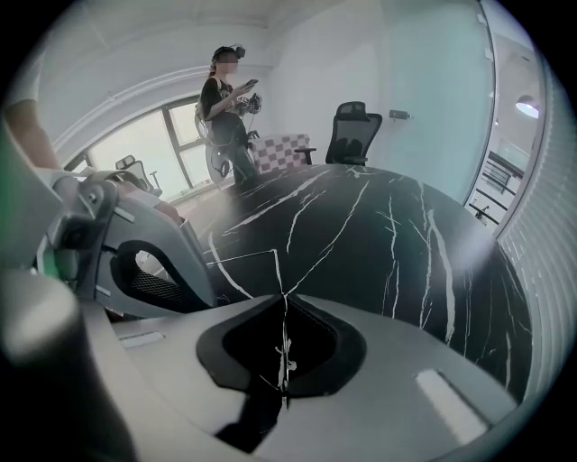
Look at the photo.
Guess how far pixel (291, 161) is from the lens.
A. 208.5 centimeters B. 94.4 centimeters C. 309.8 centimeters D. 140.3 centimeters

D.

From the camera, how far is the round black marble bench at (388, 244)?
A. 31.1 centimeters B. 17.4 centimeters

B.

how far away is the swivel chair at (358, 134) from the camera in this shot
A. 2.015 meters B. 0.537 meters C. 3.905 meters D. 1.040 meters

D.

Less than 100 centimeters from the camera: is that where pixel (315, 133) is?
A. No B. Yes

A.

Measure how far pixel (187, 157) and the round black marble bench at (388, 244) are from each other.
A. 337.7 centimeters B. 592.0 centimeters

A.

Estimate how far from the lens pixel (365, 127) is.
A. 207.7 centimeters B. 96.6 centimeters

B.

